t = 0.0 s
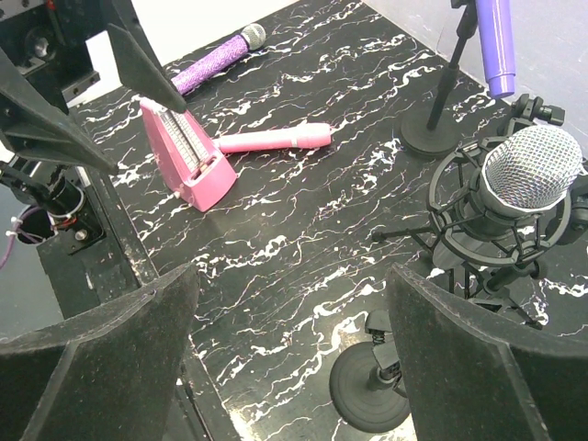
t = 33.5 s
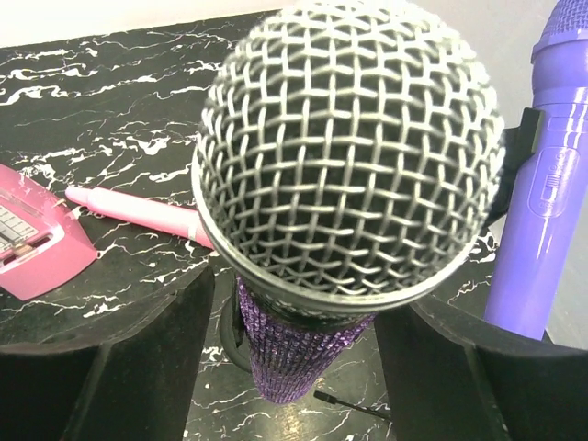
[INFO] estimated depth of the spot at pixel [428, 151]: 0.06 m
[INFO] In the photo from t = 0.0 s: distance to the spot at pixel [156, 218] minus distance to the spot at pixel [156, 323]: 0.52 m
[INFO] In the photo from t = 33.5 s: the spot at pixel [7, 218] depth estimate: 0.33 m
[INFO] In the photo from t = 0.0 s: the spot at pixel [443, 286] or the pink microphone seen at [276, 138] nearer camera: the spot at pixel [443, 286]
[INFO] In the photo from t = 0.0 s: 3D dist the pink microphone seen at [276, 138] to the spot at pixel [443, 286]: 0.37 m
